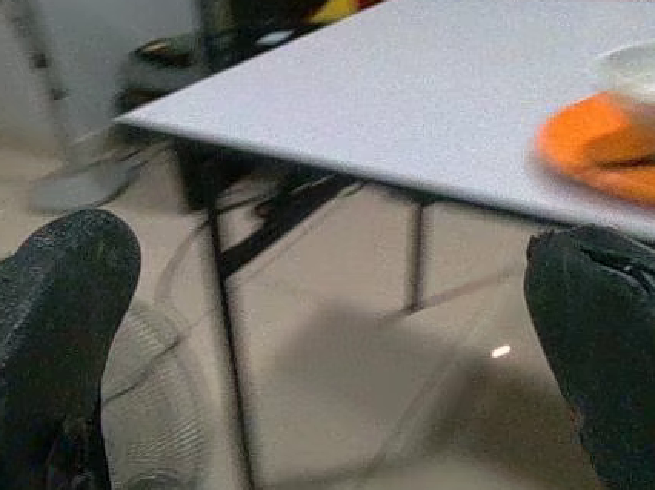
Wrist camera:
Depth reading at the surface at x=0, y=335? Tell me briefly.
Approximately 0.062 meters.
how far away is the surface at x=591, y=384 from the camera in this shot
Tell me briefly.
0.085 meters, roughly.
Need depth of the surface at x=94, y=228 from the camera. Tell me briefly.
The surface at x=94, y=228 sits about 0.089 meters away.
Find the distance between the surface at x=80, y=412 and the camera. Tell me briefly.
Estimated at 0.074 meters.
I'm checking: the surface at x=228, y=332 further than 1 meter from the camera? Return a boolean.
false
